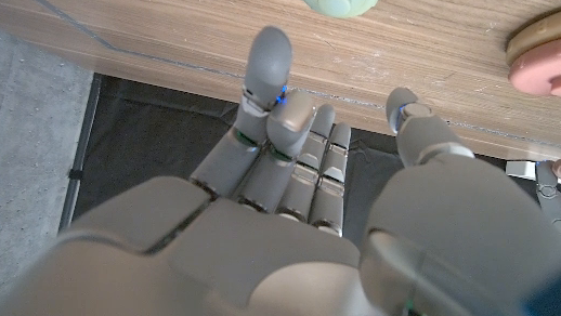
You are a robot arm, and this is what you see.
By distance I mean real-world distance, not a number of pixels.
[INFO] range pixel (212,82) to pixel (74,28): 22.1cm
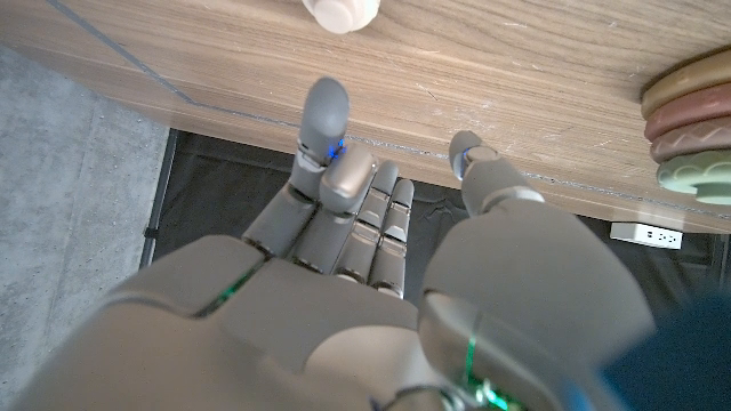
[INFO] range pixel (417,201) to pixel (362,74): 49.6cm
